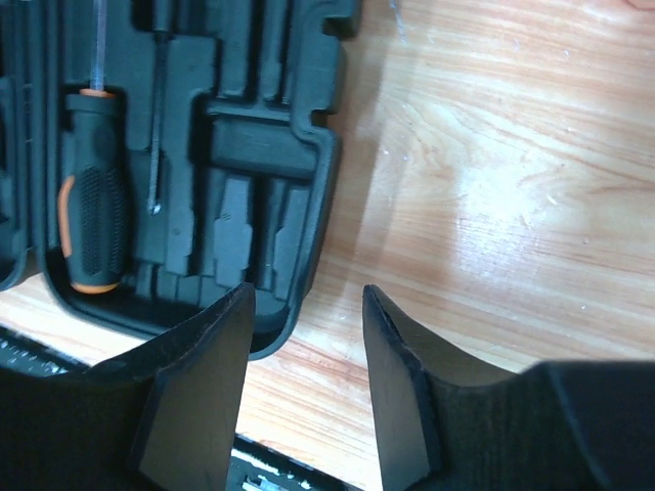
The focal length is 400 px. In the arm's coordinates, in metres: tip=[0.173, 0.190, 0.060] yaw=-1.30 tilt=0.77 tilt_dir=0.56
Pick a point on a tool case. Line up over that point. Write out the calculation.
Tool case: pixel (253, 71)
Where the gripper would land: (337, 269)
Error right in the picture ≈ -0.030 m
Error up in the picture ≈ 0.088 m
Picture right, in the arm's axes = (cos(yaw), sin(yaw)) = (cos(-1.30), sin(-1.30)) = (0.267, -0.964)
Picture up, in the arm's axes = (-sin(yaw), cos(yaw)) = (0.964, 0.267)
Move = error right · picture right + error up · picture up = -0.030 · (0.267, -0.964) + 0.088 · (0.964, 0.267) = (0.077, 0.052) m
New position = tip + move = (0.173, 0.190) + (0.077, 0.052) = (0.250, 0.242) m
Distance to move = √(0.077² + 0.052²) = 0.093 m
Lined up before moving (within 0.02 m)? 0.093 ≥ 0.02, so no
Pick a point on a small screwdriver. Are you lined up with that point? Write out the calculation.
Small screwdriver: pixel (92, 202)
Where the gripper would land: (337, 269)
Error right in the picture ≈ -0.111 m
Error up in the picture ≈ 0.033 m
Picture right, in the arm's axes = (cos(yaw), sin(yaw)) = (cos(-1.30), sin(-1.30)) = (0.267, -0.964)
Picture up, in the arm's axes = (-sin(yaw), cos(yaw)) = (0.964, 0.267)
Move = error right · picture right + error up · picture up = -0.111 · (0.267, -0.964) + 0.033 · (0.964, 0.267) = (0.002, 0.116) m
New position = tip + move = (0.173, 0.190) + (0.002, 0.116) = (0.175, 0.306) m
Distance to move = √(0.002² + 0.116²) = 0.116 m
Lined up (within 0.02 m)? 0.116 ≥ 0.02, so no
